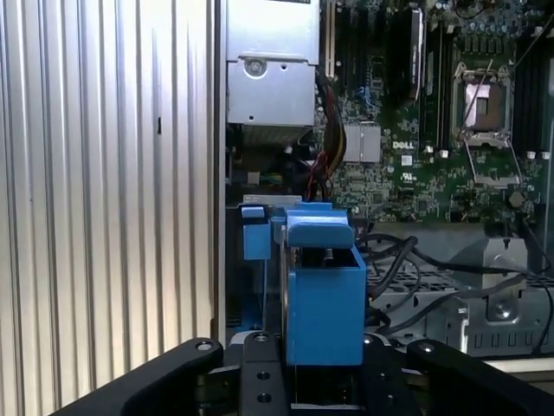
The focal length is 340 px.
(1) Distance of the spot at pixel (152,138) from the lens in cm?
Solution: The spot at pixel (152,138) sits about 39.4 centimetres away.
(2) Looking at this photo, what's the depth of the spot at pixel (535,354) in cm?
Solution: Roughly 33.0 centimetres.
(3) Tell me if the spot at pixel (252,114) is farther away than the spot at pixel (308,365).
Solution: yep
(4) Give the 3D distance separating the spot at pixel (252,114) and the spot at pixel (491,85). [cm]
Solution: 34.0 centimetres
(5) is the spot at pixel (402,340) more distant from the lens than the spot at pixel (491,85)
Solution: nope
(6) Quick one: depth of the spot at pixel (196,293) in cm?
Solution: Somewhere near 40.9 centimetres.
